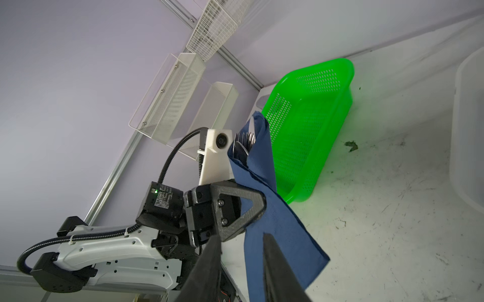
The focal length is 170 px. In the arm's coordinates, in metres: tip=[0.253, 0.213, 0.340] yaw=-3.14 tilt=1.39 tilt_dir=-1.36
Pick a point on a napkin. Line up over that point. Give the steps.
Napkin: pixel (277, 227)
Spot straight below the gripper: (301, 264)
Error right in the image ≈ -0.015 m
Error up in the image ≈ 0.030 m
Image right, in the arm's axes = (cos(yaw), sin(yaw)) = (cos(-3.14), sin(-3.14)) = (-1.000, -0.002)
Image up, in the arm's axes = (-sin(yaw), cos(yaw)) = (0.002, -1.000)
Move = error right × image right + error up × image up = -0.015 × (-1.000, -0.002) + 0.030 × (0.002, -1.000) = (0.015, -0.030) m
Goal = tip + move = (0.253, 0.213) + (0.015, -0.030) = (0.268, 0.183) m
Distance to move = √(0.015² + (-0.030)²) = 0.034 m
Lined up before the move (within 0.02 m)? 0.034 ≥ 0.02, so no
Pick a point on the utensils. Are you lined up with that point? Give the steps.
Utensils: pixel (244, 145)
Spot straight below the gripper: (301, 264)
Error right in the image ≈ -0.020 m
Error up in the image ≈ 0.113 m
Image right, in the arm's axes = (cos(yaw), sin(yaw)) = (cos(-3.14), sin(-3.14)) = (-1.000, -0.002)
Image up, in the arm's axes = (-sin(yaw), cos(yaw)) = (0.002, -1.000)
Move = error right × image right + error up × image up = -0.020 × (-1.000, -0.002) + 0.113 × (0.002, -1.000) = (0.020, -0.113) m
Goal = tip + move = (0.253, 0.213) + (0.020, -0.113) = (0.273, 0.100) m
Distance to move = √(0.020² + (-0.113)²) = 0.115 m
Lined up (within 0.02 m)? 0.115 ≥ 0.02, so no
